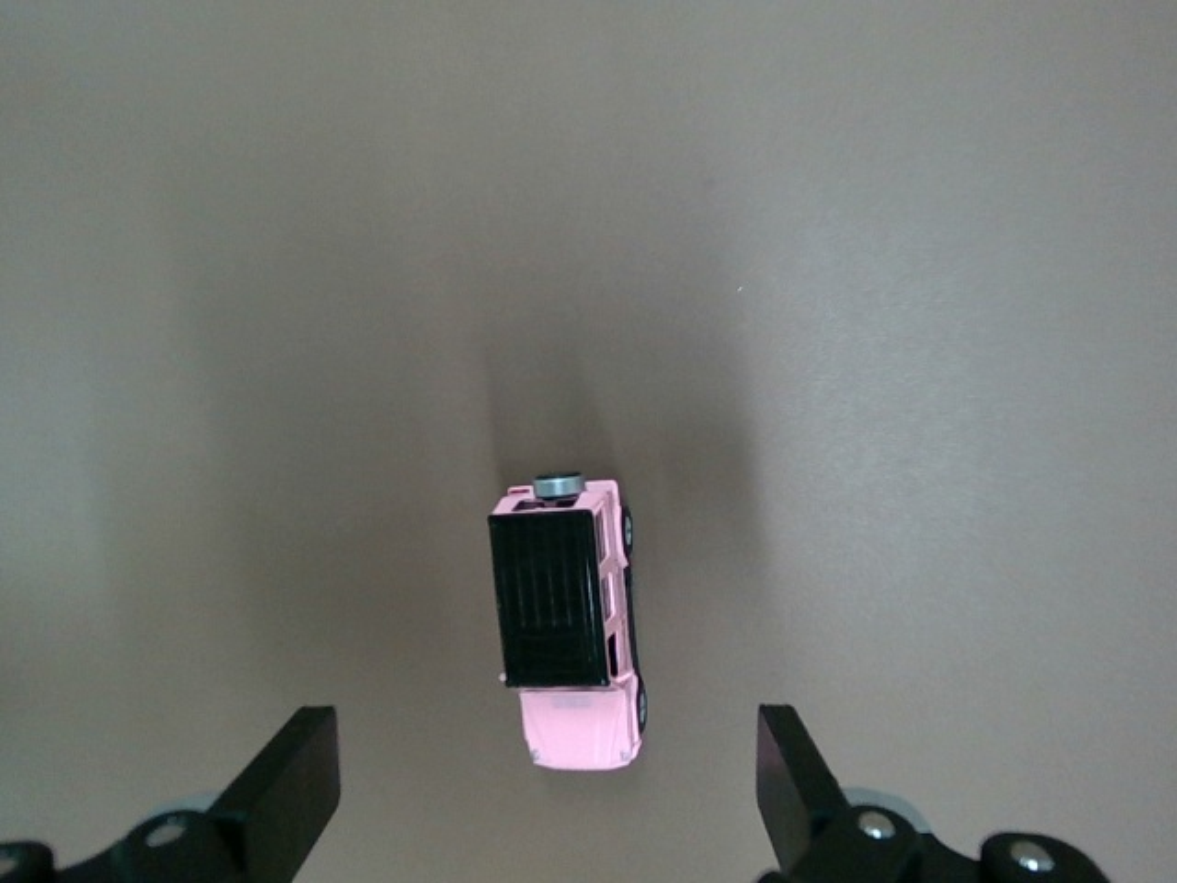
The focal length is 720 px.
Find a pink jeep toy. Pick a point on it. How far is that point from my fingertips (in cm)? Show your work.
Where the fingertips would meet: pixel (549, 719), depth ≈ 16.4 cm
Pink jeep toy: pixel (561, 532), depth ≈ 27.6 cm
Ahead = object depth - fingertip depth = 27.6 - 16.4 = 11.2 cm
Right of the fingertips ≈ -0.2 cm
Down from the fingertips ≈ -3.0 cm
Total distance = √(ahead² + right² + down²) = √(11.2² + (-0.2)² + (-3.0)²) = 11.6 cm
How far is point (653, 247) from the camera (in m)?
0.306
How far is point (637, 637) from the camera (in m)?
0.325
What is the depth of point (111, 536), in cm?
37.9
